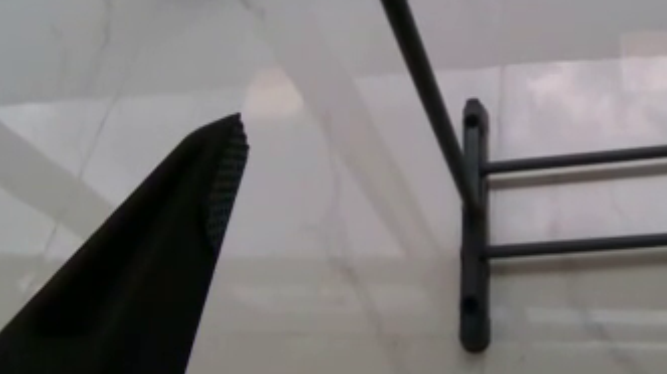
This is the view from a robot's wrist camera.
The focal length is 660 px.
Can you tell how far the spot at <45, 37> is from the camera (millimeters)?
The depth is 1526 mm.
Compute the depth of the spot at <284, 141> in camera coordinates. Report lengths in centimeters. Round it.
Roughly 116 cm from the viewpoint.
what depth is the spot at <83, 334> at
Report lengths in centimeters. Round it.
The spot at <83, 334> sits about 16 cm away.
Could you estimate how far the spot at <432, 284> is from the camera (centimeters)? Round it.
I'd estimate 93 cm.
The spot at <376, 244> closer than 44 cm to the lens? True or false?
false
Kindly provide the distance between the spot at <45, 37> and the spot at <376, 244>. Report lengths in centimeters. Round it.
Somewhere around 96 cm.
